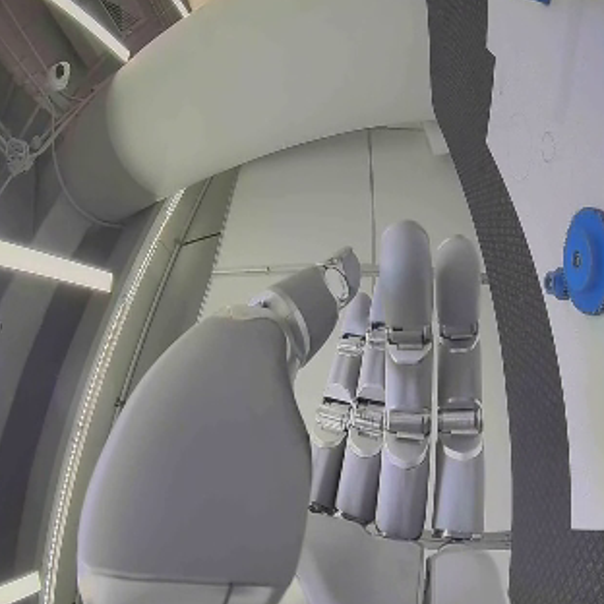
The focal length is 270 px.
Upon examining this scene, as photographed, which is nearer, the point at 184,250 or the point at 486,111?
the point at 486,111

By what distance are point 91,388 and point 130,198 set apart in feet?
3.213

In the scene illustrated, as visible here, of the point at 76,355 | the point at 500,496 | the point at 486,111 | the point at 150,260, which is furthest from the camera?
the point at 150,260

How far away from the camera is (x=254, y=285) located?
1.185 meters

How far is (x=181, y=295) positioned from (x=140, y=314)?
0.967 ft

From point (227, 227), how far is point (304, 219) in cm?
43.7

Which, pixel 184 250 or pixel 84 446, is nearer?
pixel 84 446

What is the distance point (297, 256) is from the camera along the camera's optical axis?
3.882 ft

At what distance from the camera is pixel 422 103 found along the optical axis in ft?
3.496

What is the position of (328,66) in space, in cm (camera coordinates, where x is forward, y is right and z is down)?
(99.8, 11.9, -81.2)

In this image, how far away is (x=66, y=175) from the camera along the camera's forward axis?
1.226 meters

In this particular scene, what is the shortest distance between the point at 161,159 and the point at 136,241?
1.464 ft

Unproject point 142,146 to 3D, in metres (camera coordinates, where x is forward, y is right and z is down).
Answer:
(1.222, -0.846, -0.719)

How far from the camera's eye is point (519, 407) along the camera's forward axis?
0.269 m

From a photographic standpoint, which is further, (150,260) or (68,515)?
(150,260)

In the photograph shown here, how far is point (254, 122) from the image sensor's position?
1205mm

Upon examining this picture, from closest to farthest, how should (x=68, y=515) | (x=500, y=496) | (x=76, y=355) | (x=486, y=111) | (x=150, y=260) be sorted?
(x=486, y=111)
(x=500, y=496)
(x=68, y=515)
(x=76, y=355)
(x=150, y=260)

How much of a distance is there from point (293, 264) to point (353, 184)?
18.18 inches

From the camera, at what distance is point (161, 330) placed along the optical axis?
148.4 cm

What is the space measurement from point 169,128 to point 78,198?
2.786 ft

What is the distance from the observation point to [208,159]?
134.3 centimetres

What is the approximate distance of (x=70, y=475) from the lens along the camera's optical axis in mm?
897

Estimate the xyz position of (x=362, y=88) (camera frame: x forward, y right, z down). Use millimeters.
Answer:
(1060, 275, -775)
